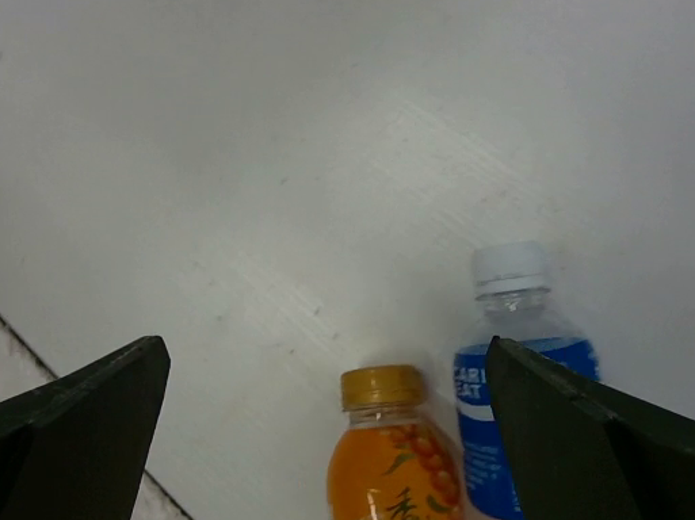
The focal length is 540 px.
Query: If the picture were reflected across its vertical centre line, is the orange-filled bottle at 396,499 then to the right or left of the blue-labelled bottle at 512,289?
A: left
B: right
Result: B: right
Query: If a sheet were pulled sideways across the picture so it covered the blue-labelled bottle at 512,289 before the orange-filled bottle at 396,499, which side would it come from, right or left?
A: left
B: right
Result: B: right
